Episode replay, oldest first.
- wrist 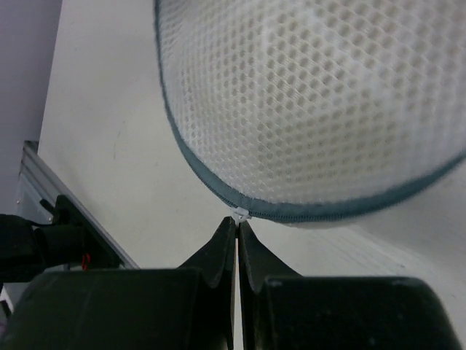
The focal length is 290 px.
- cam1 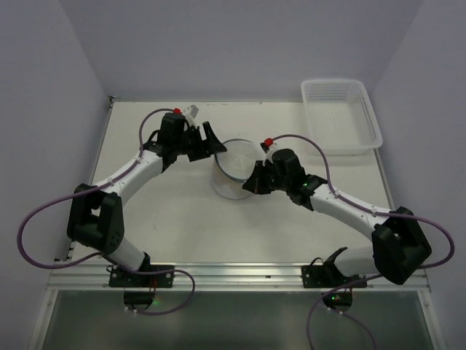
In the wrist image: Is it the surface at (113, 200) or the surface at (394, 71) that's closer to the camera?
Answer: the surface at (394, 71)
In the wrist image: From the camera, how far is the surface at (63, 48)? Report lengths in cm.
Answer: 51.3 cm
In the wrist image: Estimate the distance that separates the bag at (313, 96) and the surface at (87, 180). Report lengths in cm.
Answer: 46.9 cm
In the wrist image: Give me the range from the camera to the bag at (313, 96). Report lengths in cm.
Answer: 9.8 cm
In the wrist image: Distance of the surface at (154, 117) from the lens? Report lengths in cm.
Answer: 36.9 cm
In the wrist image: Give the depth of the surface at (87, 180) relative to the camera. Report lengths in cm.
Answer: 47.5 cm
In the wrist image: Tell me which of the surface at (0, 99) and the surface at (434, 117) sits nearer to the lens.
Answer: the surface at (434, 117)
